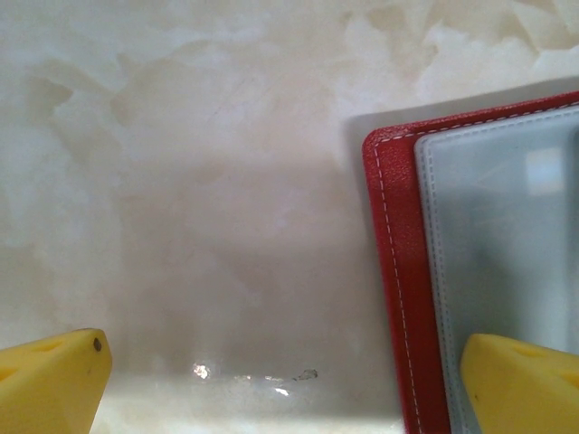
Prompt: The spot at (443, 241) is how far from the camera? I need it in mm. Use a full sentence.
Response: The camera sees the spot at (443, 241) at a depth of 92 millimetres.

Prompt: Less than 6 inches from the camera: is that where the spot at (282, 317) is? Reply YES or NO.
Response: YES.

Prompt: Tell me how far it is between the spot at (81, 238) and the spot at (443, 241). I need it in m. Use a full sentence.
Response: The real-world distance between the spot at (81, 238) and the spot at (443, 241) is approximately 0.101 metres.

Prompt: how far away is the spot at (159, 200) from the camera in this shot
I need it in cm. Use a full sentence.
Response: In camera coordinates, the spot at (159, 200) has a depth of 10.2 centimetres.

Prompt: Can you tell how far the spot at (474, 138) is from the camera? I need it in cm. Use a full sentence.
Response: The z-distance from the camera to the spot at (474, 138) is 8.8 centimetres.

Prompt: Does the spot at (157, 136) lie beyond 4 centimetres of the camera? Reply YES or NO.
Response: YES.

